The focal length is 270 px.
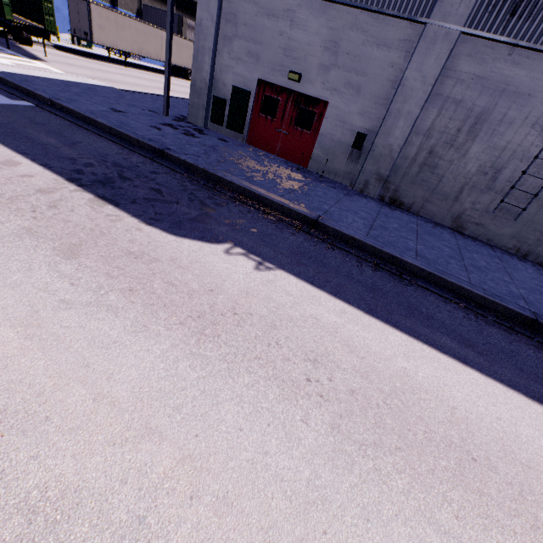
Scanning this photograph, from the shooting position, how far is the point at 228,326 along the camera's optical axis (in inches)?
140

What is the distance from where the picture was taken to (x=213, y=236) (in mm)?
5297

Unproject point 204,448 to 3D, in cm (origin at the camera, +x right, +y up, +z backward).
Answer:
(-59, -154, -237)

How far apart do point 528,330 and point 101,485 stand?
7.36m

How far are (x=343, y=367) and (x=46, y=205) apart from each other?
5436mm

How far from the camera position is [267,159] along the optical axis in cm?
1043

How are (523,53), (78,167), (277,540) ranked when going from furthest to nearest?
1. (523,53)
2. (78,167)
3. (277,540)

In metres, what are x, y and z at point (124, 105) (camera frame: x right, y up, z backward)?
(-6.15, 6.93, -11.34)

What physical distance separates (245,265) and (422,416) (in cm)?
331

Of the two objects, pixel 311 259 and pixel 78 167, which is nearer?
pixel 311 259

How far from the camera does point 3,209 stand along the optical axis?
4234mm

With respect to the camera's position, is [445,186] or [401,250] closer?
[401,250]

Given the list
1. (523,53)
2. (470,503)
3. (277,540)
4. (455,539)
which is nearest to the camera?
(277,540)

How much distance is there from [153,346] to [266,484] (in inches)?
69.4

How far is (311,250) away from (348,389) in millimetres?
3256

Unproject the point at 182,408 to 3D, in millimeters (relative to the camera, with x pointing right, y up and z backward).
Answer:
(-845, -1306, -2588)

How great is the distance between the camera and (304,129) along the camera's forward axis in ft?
34.5

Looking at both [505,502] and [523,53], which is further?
[523,53]

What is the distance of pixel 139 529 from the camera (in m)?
1.88

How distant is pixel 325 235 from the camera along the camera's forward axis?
21.7 ft

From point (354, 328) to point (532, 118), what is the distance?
28.6 ft

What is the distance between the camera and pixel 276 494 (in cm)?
224

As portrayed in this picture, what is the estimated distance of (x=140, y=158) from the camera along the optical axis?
7660 millimetres
